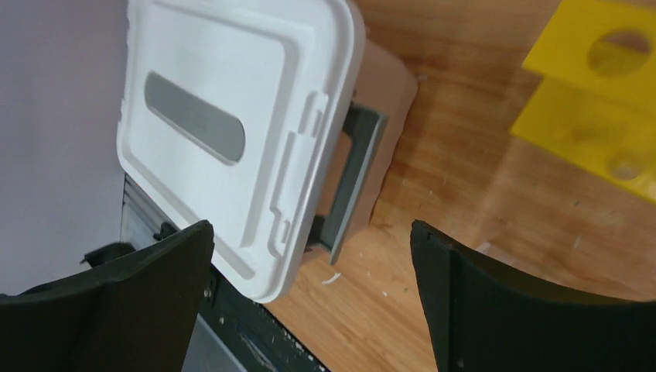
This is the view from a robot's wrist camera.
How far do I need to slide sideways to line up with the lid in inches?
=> left by 2.1 inches
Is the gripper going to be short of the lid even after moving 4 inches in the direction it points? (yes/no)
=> yes
